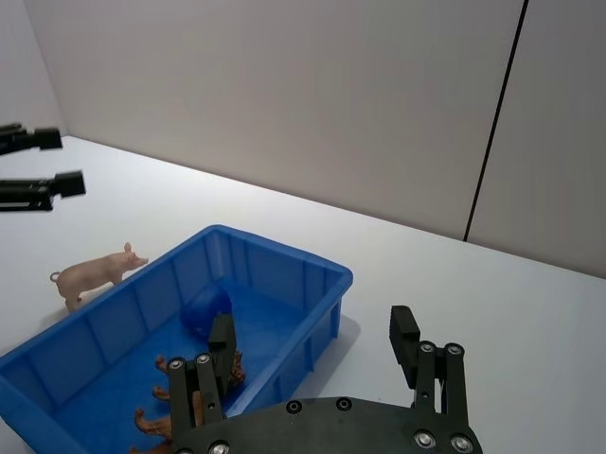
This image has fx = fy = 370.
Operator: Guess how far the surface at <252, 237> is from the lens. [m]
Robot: 0.40 metres.
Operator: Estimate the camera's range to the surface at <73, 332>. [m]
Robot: 0.30 metres.
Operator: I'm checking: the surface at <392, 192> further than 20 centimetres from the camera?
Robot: Yes.
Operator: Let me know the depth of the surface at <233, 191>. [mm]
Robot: 654 millimetres.
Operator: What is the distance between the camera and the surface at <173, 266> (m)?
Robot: 0.38 metres.
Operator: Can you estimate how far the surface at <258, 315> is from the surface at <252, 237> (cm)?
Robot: 8 centimetres.
